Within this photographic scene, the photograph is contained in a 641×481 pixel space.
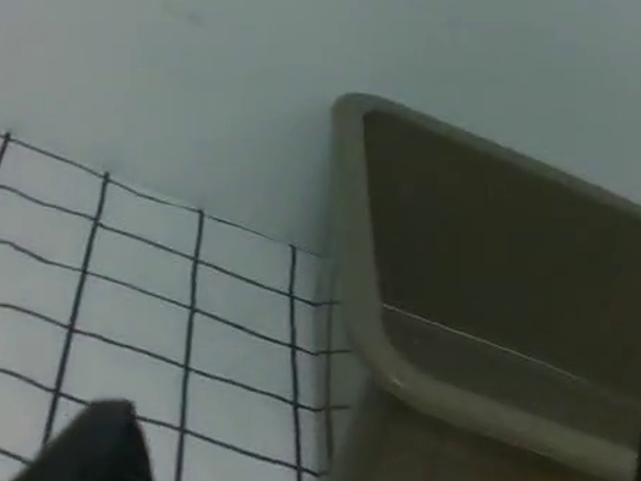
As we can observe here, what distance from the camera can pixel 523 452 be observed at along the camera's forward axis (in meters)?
0.43

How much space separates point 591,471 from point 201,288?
20.8 centimetres

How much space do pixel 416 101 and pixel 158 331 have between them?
159mm

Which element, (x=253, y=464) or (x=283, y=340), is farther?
(x=283, y=340)

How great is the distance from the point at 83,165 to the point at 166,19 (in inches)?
3.35

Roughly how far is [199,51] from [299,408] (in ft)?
0.54

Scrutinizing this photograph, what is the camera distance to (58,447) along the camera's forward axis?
4.19 inches

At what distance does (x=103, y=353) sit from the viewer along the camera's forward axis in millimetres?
508

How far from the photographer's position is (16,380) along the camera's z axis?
472mm

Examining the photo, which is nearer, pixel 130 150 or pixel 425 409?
pixel 425 409

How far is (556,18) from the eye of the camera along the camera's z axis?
1.867 ft

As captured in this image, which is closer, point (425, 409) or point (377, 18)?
point (425, 409)

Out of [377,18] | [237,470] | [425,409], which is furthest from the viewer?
[377,18]

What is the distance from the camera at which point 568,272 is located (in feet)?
1.99

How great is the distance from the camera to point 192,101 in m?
0.59

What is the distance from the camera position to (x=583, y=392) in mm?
637

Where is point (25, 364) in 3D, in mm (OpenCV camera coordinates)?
(-107, 45, 481)

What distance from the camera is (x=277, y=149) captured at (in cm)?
60.4

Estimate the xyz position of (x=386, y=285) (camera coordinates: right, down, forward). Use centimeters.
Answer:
(3.0, 2.1, 60.2)

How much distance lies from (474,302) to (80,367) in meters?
0.20

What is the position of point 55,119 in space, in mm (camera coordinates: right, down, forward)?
(-120, -55, 596)

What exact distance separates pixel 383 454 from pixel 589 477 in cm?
6.9

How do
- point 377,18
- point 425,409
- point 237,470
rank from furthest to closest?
point 377,18 > point 237,470 > point 425,409
